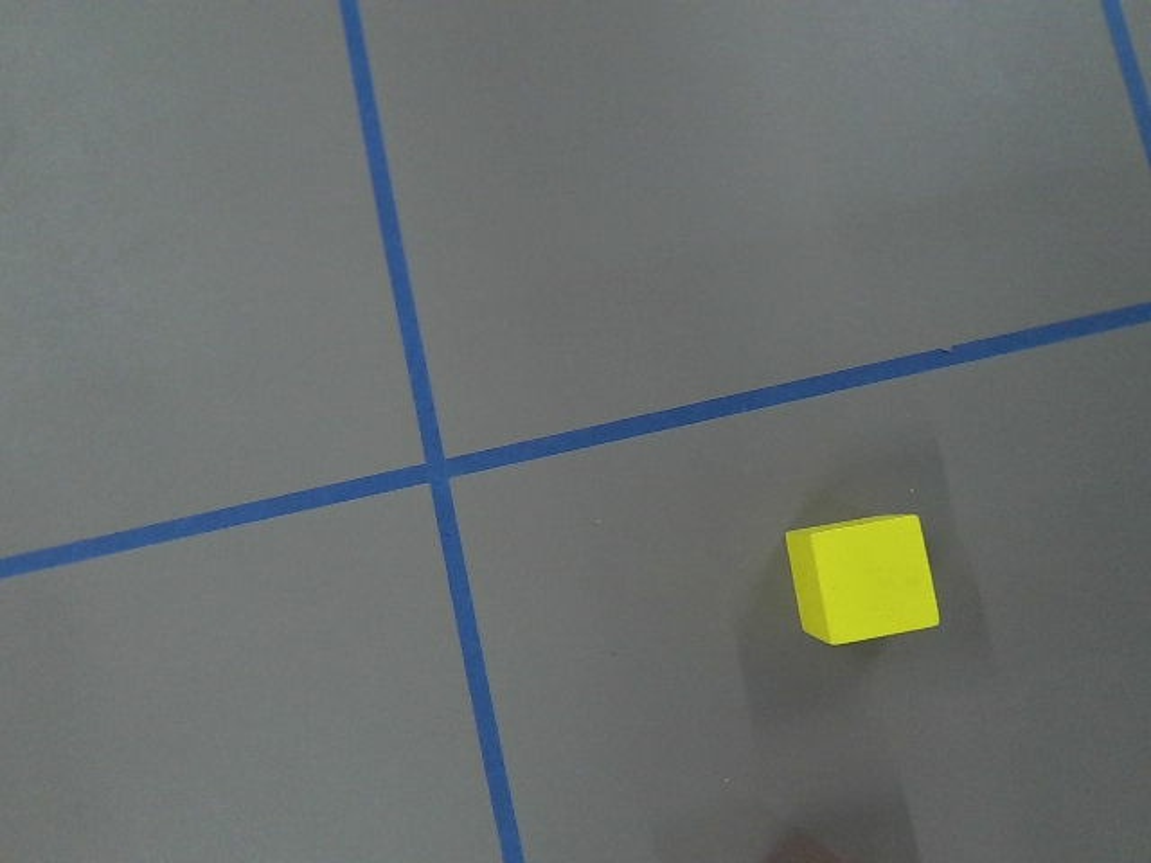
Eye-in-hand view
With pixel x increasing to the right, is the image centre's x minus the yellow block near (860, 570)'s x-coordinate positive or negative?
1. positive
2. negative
2.
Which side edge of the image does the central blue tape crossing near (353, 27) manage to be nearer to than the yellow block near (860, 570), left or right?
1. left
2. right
1.
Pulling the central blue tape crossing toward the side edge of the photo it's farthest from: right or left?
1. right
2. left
1.
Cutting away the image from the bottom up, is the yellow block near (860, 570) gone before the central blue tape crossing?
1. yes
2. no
1.
